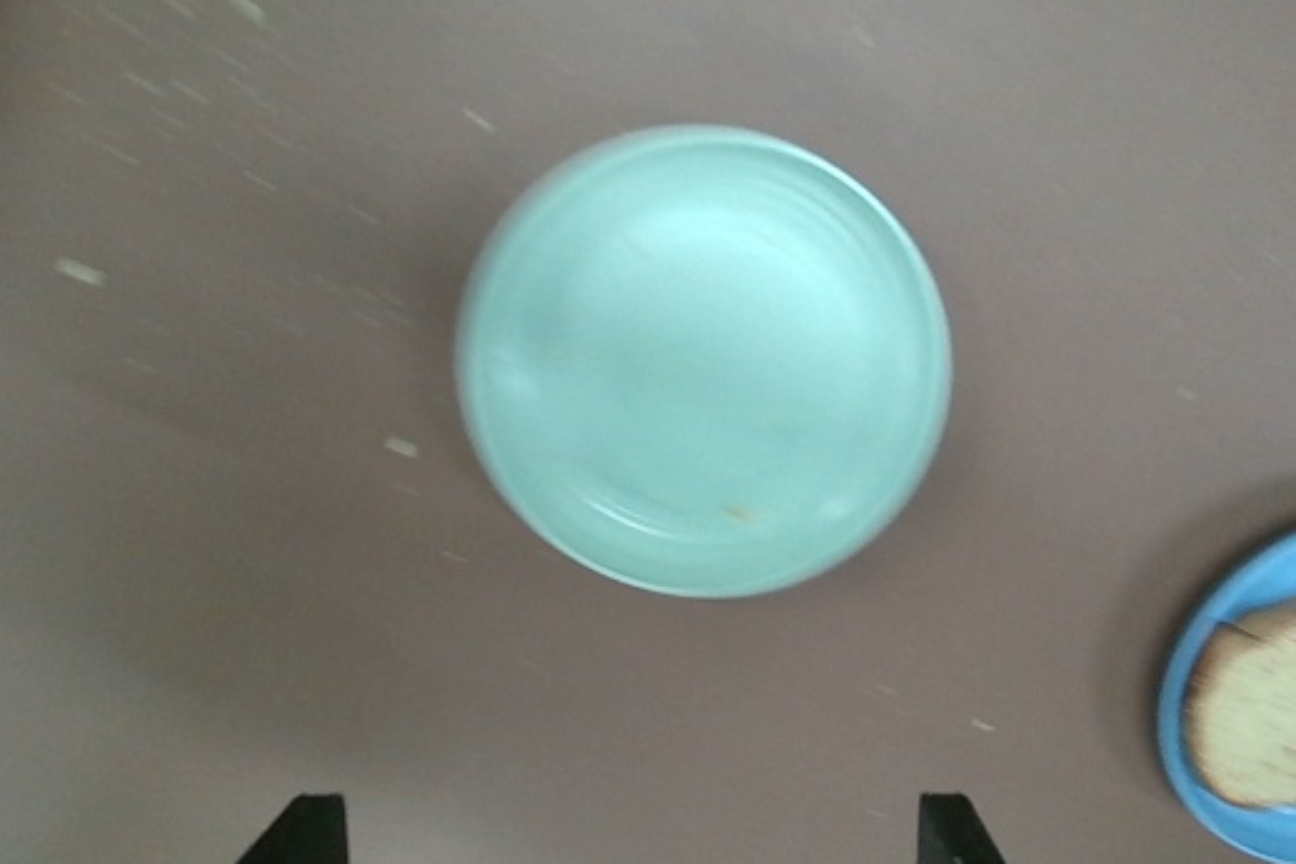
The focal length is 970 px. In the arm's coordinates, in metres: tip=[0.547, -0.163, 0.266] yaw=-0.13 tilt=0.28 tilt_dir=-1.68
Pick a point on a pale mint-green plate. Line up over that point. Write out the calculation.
Pale mint-green plate: at (702, 343)
Where the gripper would land: (668, 363)
Gap right in the image ≈ 0.015 m
Gap up in the image ≈ 0.009 m
Image right, in the arm's axes = (cos(yaw), sin(yaw)) = (cos(-0.13), sin(-0.13)) = (0.992, -0.130)
Image up, in the arm's axes = (-sin(yaw), cos(yaw)) = (0.130, 0.992)
Move = gap right · image right + gap up · image up = 0.015 · (0.992, -0.130) + 0.009 · (0.130, 0.992) = (0.016, 0.007) m
New position = tip + move = (0.547, -0.163) + (0.016, 0.007) = (0.563, -0.156) m
Distance to move = √(0.016² + 0.007²) = 0.017 m
Lined up before the move (within 0.02 m)? 0.017 < 0.02, so yes
